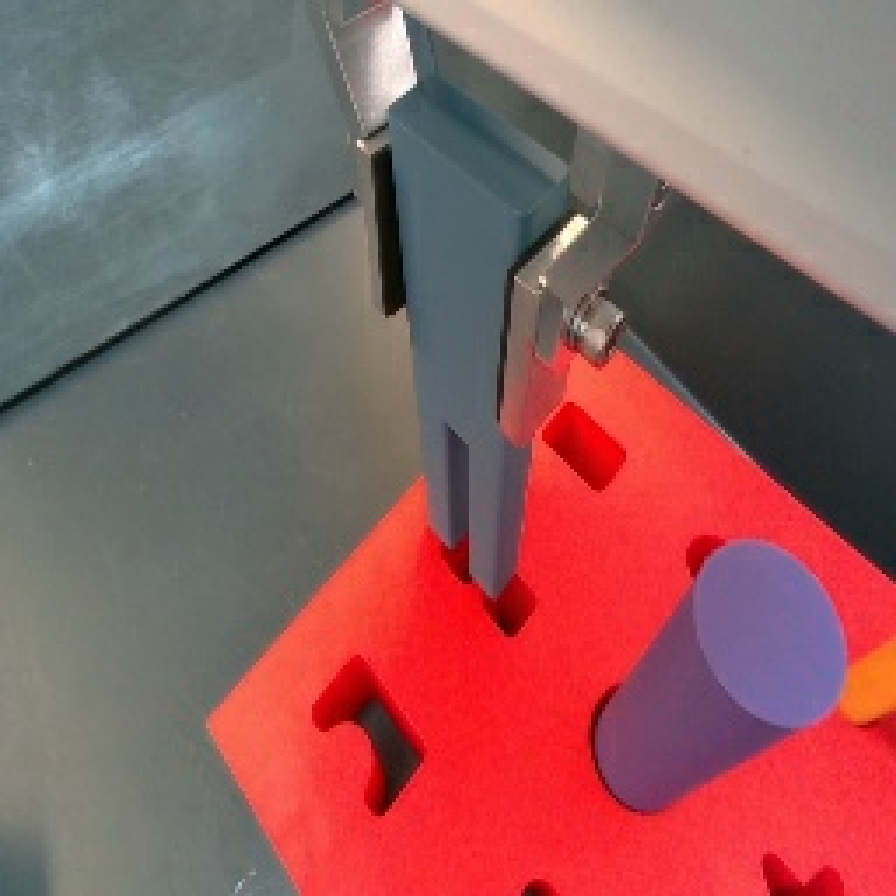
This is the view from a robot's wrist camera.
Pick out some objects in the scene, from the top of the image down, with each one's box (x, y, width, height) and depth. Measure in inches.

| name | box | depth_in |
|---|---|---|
| red foam board | [210, 357, 686, 539] | 9.8 |
| purple cylinder | [595, 539, 252, 273] | 4.7 |
| orange peg | [840, 637, 56, 87] | 7.7 |

